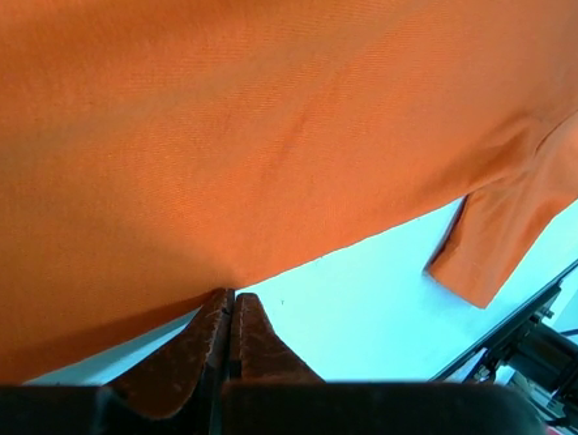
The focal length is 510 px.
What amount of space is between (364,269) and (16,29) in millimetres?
161

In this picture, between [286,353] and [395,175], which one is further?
[395,175]

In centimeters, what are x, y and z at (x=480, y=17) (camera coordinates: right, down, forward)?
(6.4, -6.6, 17.8)

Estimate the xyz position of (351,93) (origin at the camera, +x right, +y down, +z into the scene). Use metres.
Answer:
(0.018, -0.035, 0.151)

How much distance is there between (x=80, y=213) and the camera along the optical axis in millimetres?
103

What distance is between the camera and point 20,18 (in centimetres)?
8.0

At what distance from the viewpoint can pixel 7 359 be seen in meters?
0.108

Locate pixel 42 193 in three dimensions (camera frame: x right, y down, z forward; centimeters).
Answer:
(-4.7, -0.5, 9.6)

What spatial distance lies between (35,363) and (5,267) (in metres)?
0.030

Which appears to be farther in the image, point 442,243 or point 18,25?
point 442,243

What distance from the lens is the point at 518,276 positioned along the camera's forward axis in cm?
45.5

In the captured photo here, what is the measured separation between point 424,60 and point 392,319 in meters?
0.146

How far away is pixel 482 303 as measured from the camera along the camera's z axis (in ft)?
1.111

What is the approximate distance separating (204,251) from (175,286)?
0.012 meters

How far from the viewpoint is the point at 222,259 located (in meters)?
0.141

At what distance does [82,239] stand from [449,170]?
16.0 cm

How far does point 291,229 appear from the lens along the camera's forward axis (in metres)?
0.160

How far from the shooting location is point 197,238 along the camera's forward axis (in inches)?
5.11

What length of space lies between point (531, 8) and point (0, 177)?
0.633ft

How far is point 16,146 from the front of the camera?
0.087 m

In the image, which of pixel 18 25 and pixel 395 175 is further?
pixel 395 175

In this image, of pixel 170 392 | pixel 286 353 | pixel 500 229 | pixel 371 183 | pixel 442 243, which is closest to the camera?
pixel 170 392

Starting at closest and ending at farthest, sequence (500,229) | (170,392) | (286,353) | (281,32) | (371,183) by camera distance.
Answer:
(170,392)
(286,353)
(281,32)
(371,183)
(500,229)
